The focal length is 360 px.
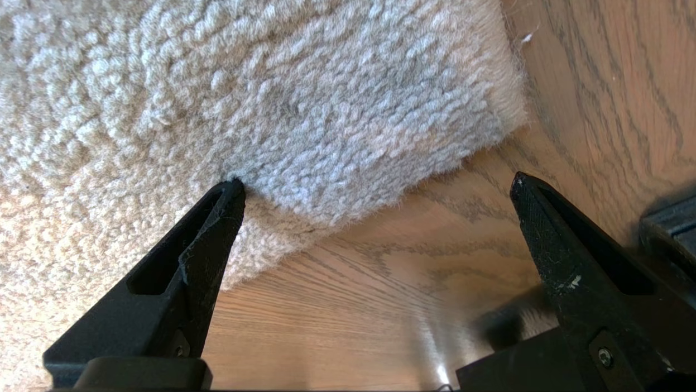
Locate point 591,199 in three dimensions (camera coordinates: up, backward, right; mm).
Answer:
(-2, -201, 137)

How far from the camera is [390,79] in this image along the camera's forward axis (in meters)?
0.10

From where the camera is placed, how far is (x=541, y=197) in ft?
0.34

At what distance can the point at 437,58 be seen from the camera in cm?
9.7

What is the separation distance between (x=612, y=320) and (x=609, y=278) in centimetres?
1.3

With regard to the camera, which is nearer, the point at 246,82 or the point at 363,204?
the point at 246,82

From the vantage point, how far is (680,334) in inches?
2.52

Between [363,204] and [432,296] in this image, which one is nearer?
[363,204]

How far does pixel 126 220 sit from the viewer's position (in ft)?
0.42

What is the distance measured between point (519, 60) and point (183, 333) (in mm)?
122

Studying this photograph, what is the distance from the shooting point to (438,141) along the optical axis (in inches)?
4.85

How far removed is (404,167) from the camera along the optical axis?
0.13 m

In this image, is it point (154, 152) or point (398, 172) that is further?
point (398, 172)

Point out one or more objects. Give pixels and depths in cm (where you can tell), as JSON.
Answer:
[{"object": "bare floor", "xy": [336, 310]}, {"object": "rug", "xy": [303, 108], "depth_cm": 10.3}]

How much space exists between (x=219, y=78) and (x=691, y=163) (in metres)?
0.24

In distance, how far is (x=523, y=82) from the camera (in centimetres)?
12.1

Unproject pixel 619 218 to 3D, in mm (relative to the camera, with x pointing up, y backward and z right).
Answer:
(-14, -227, 173)
